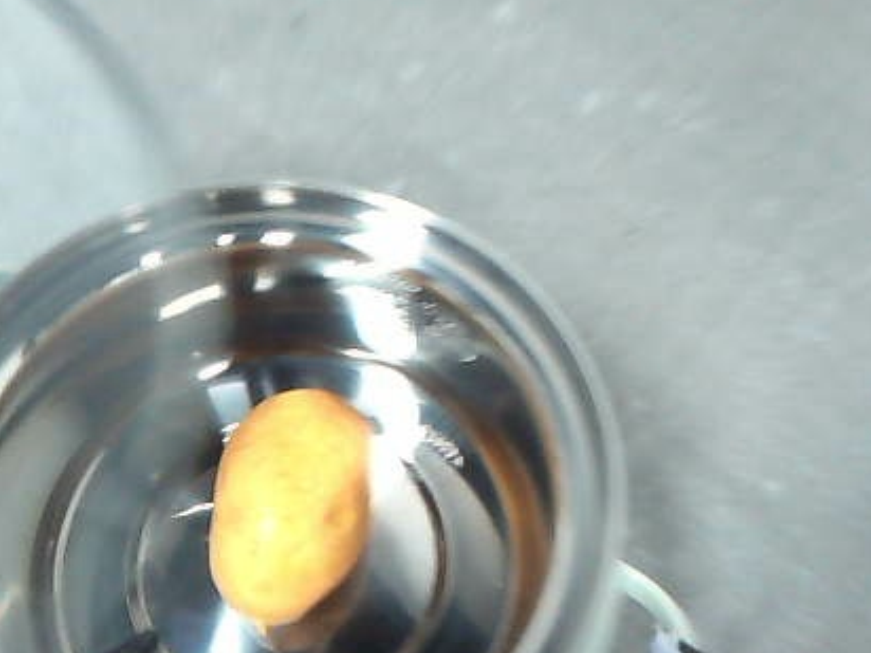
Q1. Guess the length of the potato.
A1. 85 millimeters

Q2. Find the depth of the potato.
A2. 334 millimeters

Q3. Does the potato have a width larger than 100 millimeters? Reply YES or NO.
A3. NO

